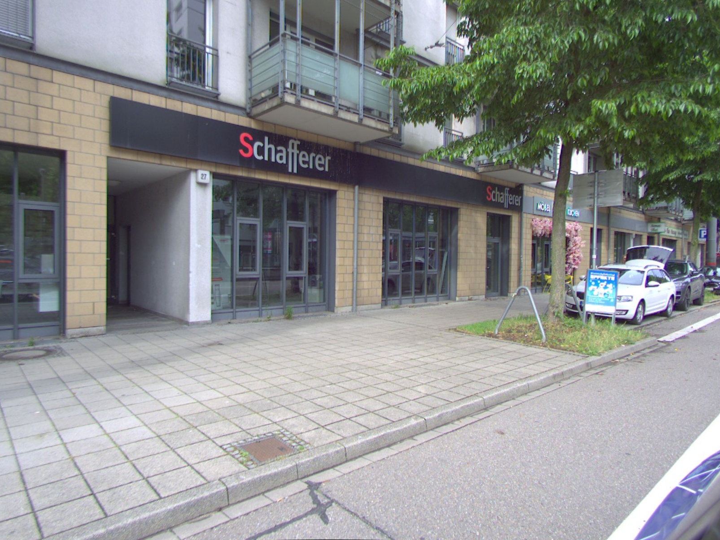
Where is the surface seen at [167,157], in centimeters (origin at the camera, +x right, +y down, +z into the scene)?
(-359, -201, 808)

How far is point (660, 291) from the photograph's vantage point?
41.6ft

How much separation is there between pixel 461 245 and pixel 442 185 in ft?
7.08

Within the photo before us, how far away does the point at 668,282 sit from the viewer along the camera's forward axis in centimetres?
1322

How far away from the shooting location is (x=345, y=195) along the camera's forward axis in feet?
36.6

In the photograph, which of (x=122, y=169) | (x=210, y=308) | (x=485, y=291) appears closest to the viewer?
(x=122, y=169)

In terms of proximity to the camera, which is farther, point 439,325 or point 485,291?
point 485,291

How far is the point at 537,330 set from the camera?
29.4 feet

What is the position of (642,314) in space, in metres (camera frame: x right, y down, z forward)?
(7.14, 1.09, 11.84)

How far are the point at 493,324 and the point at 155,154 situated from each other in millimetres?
7565

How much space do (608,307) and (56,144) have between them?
35.8ft

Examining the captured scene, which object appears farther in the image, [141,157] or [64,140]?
[141,157]

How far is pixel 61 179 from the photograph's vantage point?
7201mm

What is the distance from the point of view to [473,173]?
15.2m

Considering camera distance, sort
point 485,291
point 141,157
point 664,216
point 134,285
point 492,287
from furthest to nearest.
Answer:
point 664,216
point 492,287
point 485,291
point 134,285
point 141,157

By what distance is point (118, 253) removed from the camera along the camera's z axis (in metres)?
12.1

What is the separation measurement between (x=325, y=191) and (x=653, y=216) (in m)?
26.3

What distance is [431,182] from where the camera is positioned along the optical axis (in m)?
13.4

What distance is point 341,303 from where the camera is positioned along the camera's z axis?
11.2m

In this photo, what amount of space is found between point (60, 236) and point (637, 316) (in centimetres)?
1299

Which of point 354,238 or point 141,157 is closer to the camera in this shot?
point 141,157

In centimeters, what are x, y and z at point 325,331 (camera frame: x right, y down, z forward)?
(-66, 112, 836)

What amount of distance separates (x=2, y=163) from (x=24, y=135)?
217 centimetres
